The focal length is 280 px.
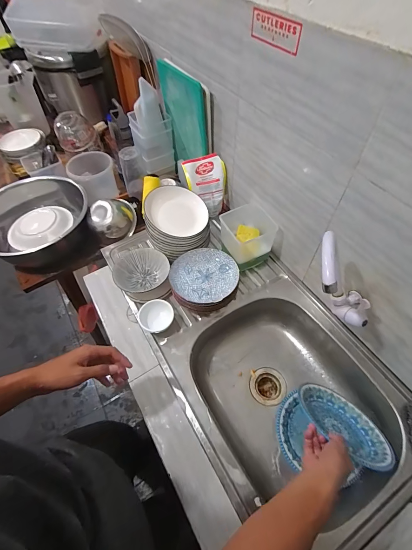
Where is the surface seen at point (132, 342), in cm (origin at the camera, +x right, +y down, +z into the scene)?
(-20.5, 18.7, 78.0)

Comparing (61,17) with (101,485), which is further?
(61,17)

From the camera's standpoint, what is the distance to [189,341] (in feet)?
2.582

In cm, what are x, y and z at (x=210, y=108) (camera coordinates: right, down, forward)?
(1.4, -51.2, 86.1)

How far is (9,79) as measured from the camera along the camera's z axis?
1.207 m

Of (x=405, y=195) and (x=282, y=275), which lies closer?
(x=405, y=195)

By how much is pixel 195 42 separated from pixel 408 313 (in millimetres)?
903

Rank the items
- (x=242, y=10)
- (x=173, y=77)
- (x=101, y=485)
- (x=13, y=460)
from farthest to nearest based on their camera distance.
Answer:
(x=173, y=77)
(x=242, y=10)
(x=101, y=485)
(x=13, y=460)

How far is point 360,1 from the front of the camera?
1.397 feet

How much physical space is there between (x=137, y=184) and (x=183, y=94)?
351 millimetres

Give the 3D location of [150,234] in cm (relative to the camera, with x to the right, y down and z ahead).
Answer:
(-16.8, -12.3, 85.4)

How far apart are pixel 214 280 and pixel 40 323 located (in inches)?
52.02

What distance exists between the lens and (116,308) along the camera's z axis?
0.836 meters

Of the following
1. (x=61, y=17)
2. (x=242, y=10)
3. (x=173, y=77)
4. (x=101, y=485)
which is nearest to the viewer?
(x=101, y=485)

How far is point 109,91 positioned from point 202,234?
94.1 centimetres

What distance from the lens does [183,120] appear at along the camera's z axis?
0.993 meters

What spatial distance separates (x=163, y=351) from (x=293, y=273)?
18.41 inches

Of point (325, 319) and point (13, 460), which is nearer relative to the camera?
point (13, 460)

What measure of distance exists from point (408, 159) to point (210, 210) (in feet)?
2.111

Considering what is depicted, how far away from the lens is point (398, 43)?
0.411m

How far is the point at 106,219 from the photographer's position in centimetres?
95.5

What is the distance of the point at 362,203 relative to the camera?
0.577 metres

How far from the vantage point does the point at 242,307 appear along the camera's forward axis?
0.855m
